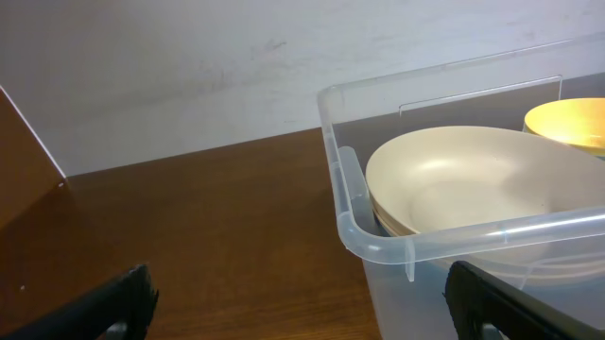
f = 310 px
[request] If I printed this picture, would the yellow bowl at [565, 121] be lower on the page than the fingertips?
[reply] no
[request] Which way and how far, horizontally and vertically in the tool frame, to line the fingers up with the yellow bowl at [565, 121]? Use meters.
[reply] right: 0.314 m; down: 0.035 m
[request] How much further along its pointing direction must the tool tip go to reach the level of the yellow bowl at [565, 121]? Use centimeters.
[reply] approximately 28.4 cm
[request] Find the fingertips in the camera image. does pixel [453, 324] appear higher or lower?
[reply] lower
